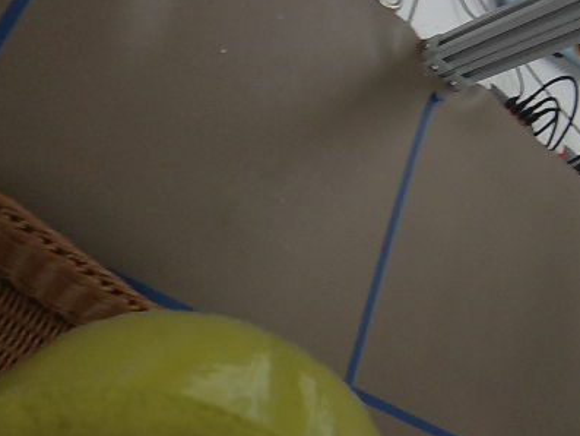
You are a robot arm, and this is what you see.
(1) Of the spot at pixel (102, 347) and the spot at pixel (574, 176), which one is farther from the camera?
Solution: The spot at pixel (574, 176)
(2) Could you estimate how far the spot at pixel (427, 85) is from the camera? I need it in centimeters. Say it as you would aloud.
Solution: Seventy-six centimetres
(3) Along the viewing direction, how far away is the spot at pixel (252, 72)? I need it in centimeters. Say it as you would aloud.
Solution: Sixty-three centimetres
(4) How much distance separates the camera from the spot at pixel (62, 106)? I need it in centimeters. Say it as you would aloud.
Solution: Fifty-four centimetres
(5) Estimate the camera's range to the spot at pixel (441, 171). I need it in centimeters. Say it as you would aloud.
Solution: Seventy-five centimetres
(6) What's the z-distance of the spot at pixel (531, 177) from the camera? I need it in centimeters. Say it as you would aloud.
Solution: Eighty-four centimetres
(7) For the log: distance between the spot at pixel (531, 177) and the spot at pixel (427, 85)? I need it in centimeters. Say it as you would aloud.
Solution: Twenty centimetres
